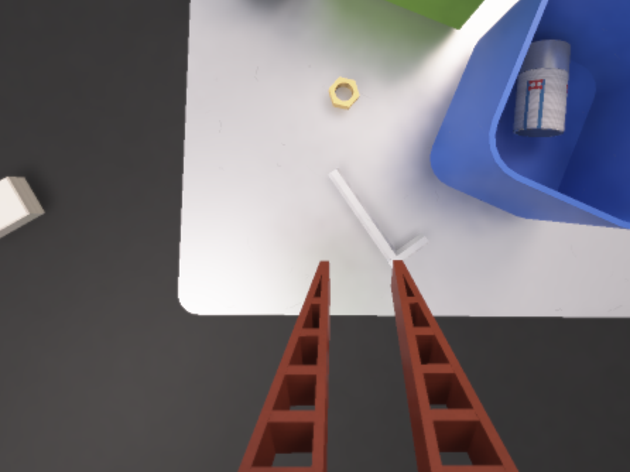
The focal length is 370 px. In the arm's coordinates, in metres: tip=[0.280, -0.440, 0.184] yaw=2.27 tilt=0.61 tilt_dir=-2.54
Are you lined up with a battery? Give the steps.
Battery: at (543, 89)
Where the gripper would land if it went straight down: (344, 243)
Error right in the image ~ 0.110 m
Error up in the image ~ 0.085 m
Image right, in the arm's axes = (cos(yaw), sin(yaw)) = (cos(2.27), sin(2.27)) = (-0.644, 0.765)
Image up, in the arm's axes = (-sin(yaw), cos(yaw)) = (-0.765, -0.644)
Move = error right * image right + error up * image up = 0.110 * (-0.644, 0.765) + 0.085 * (-0.765, -0.644) = (-0.136, 0.029) m
Target = tip + move = (0.280, -0.440) + (-0.136, 0.029) = (0.144, -0.411) m
Length of the move = sqrt((-0.136)**2 + 0.029**2) = 0.139 m
Lined up (within 0.02 m)? 0.139 >= 0.02, so no
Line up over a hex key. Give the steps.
Hex key: at (373, 225)
Where the gripper would land if it went straight down: (344, 243)
Error right in the image ~ 0.017 m
Error up in the image ~ 0.011 m
Image right, in the arm's axes = (cos(yaw), sin(yaw)) = (cos(2.27), sin(2.27)) = (-0.644, 0.765)
Image up, in the arm's axes = (-sin(yaw), cos(yaw)) = (-0.765, -0.644)
Move = error right * image right + error up * image up = 0.017 * (-0.644, 0.765) + 0.011 * (-0.765, -0.644) = (-0.019, 0.006) m
Target = tip + move = (0.280, -0.440) + (-0.019, 0.006) = (0.261, -0.434) m
Length of the move = sqrt((-0.019)**2 + 0.006**2) = 0.01992 m
Lined up before the move (within 0.02 m)? 0.01992 < 0.02, so yes
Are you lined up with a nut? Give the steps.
Nut: at (348, 85)
Where the gripper would land if it went straight down: (344, 243)
Error right in the image ~ 0.004 m
Error up in the image ~ 0.095 m
Image right, in the arm's axes = (cos(yaw), sin(yaw)) = (cos(2.27), sin(2.27)) = (-0.644, 0.765)
Image up, in the arm's axes = (-sin(yaw), cos(yaw)) = (-0.765, -0.644)
Move = error right * image right + error up * image up = 0.004 * (-0.644, 0.765) + 0.095 * (-0.765, -0.644) = (-0.075, -0.058) m
Target = tip + move = (0.280, -0.440) + (-0.075, -0.058) = (0.205, -0.498) m
Length of the move = sqrt((-0.075)**2 + (-0.058)**2) = 0.095 m
Lined up (within 0.02 m)? 0.095 >= 0.02, so no
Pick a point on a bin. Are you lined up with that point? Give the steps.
Bin: at (615, 96)
Where the gripper would land if it went straight down: (344, 243)
Error right in the image ~ 0.156 m
Error up in the image ~ 0.083 m
Image right, in the arm's axes = (cos(yaw), sin(yaw)) = (cos(2.27), sin(2.27)) = (-0.644, 0.765)
Image up, in the arm's axes = (-sin(yaw), cos(yaw)) = (-0.765, -0.644)
Move = error right * image right + error up * image up = 0.156 * (-0.644, 0.765) + 0.083 * (-0.765, -0.644) = (-0.164, 0.066) m
Target = tip + move = (0.280, -0.440) + (-0.164, 0.066) = (0.116, -0.374) m
Length of the move = sqrt((-0.164)**2 + 0.066**2) = 0.177 m
Lined up (within 0.02 m)? 0.177 >= 0.02, so no
